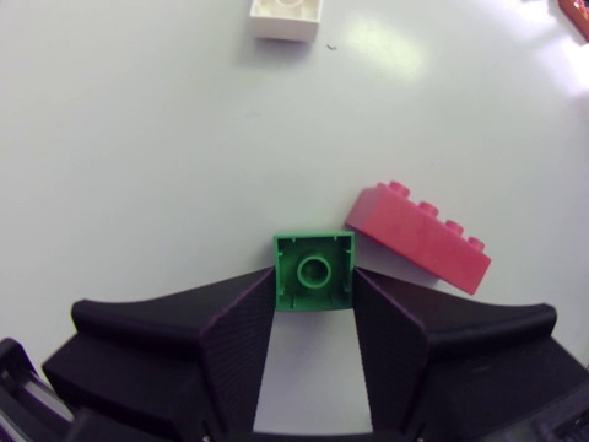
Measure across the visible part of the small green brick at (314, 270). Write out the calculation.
Physical size: about 3.1 cm
Endpoints: (314, 233), (314, 311)
Size in pixels = 311 - 233 = 78 px
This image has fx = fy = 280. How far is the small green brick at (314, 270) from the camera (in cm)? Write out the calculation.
Distance from the camera = focal length * physical size / size in pixels = 280 * 3.1 / 78 = 11.1 cm
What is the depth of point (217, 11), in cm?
12.2
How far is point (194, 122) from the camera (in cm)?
12.3
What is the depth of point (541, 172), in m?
0.142
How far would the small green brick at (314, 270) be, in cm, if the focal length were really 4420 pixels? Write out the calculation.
Distance from the camera = focal length * physical size / size in pixels = 4420 * 3.1 / 78 = 175.7 cm
